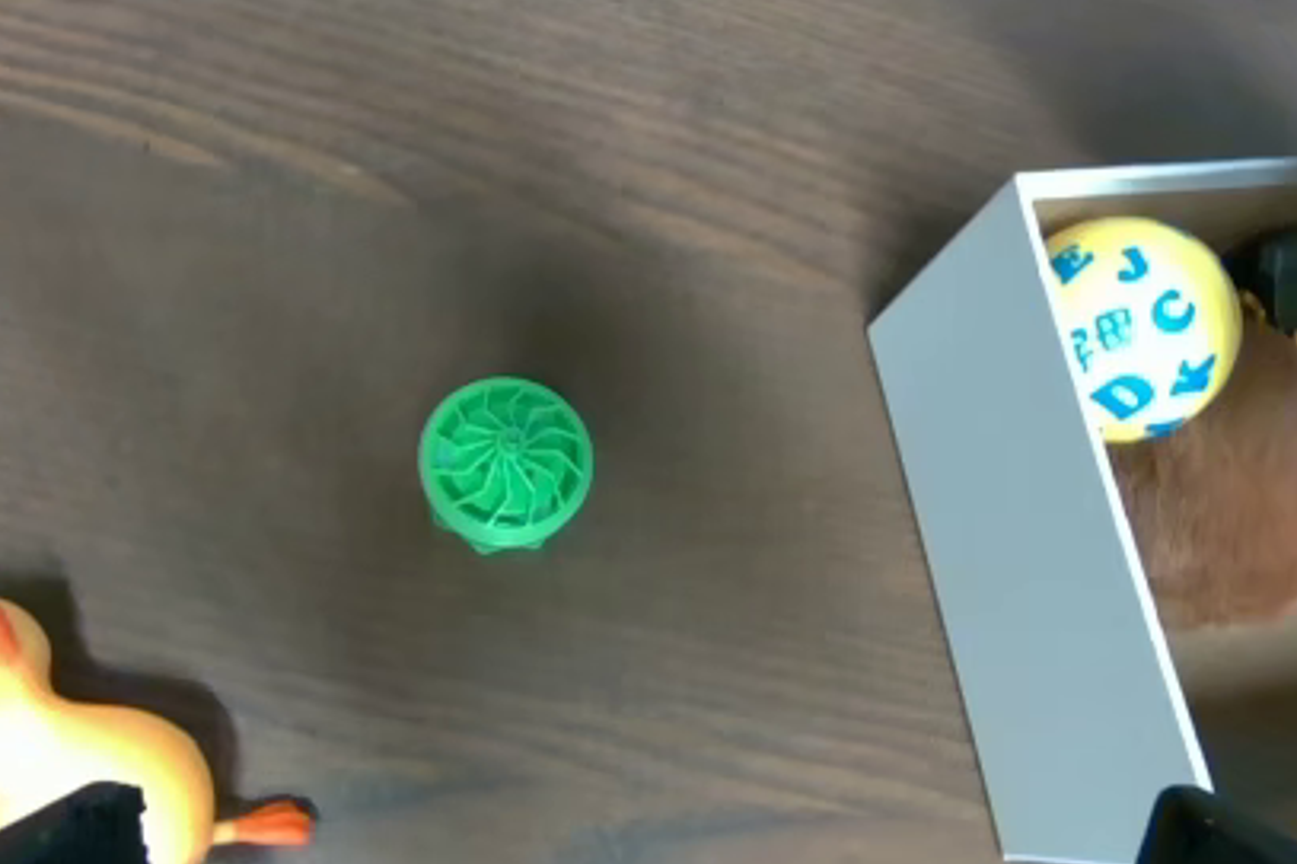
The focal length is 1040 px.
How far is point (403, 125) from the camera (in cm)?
36.4
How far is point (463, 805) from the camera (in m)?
0.302
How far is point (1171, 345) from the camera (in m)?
0.287
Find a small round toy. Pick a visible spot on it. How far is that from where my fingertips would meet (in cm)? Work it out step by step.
Where the fingertips would meet: at (620, 842), depth ≈ 9.5 cm
Small round toy: at (1142, 285), depth ≈ 28.6 cm
Ahead = object depth - fingertip depth = 28.6 - 9.5 = 19.1 cm
Right of the fingertips ≈ 14.3 cm
Down from the fingertips ≈ -8.6 cm
Straight-line distance = √(ahead² + right² + down²) = √(19.1² + 14.3² + (-8.6)²) = 25.4 cm
